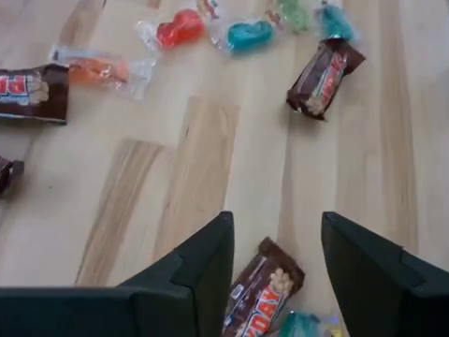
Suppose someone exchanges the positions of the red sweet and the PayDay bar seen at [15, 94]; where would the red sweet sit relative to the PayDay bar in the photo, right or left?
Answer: left
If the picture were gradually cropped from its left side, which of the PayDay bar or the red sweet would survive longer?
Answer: the red sweet
